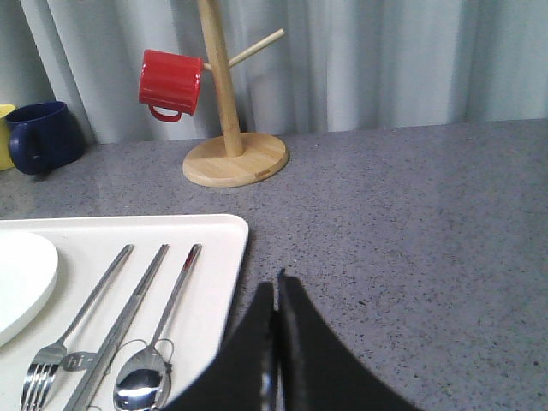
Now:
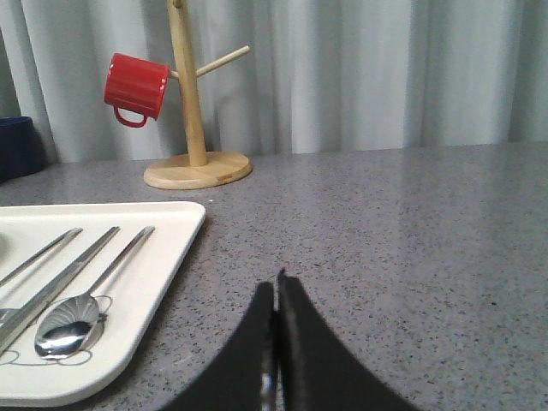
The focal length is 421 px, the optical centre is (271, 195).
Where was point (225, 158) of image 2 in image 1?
[261, 145]
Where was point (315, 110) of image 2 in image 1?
[354, 87]
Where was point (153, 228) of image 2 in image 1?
[201, 246]
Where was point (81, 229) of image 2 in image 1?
[133, 247]
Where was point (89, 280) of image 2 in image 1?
[150, 318]
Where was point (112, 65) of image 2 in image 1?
[144, 64]
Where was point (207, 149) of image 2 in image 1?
[242, 130]
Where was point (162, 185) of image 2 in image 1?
[202, 182]
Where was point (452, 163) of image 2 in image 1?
[499, 148]
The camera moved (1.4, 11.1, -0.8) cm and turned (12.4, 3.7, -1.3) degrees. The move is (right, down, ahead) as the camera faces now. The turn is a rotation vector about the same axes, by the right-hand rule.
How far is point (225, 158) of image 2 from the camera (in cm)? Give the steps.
Same point in image 1: (261, 145)
Lens distortion: small
With the camera's turn undone = (261, 145) rotated by (-12.4, -3.7, 1.3) degrees = (234, 236)
Disparity in y = 236 - 158 = 78 px
Pixels from centre = 236 - 195 = 41 px
Depth = (focal length * move down - pixels from centre * move ahead) / disparity = (421 * 11.1 - 41 * (-0.8)) / 78 = (4673.1 - (-32.8)) / 78 = 4705.9 / 78 = 60.3 cm
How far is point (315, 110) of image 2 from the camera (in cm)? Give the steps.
Same point in image 1: (354, 87)
Lens distortion: small
With the camera's turn undone = (354, 87) rotated by (-12.4, -3.7, 1.3) degrees = (325, 183)
Disparity in y = 183 - 110 = 73 px
Pixels from centre = 183 - 195 = -12 px
Depth = (focal length * move down - pixels from centre * move ahead) / disparity = (421 * 11.1 - (-12) * (-0.8)) / 73 = (4673.1 - 9.6) / 73 = 4663.5 / 73 = 63.9 cm
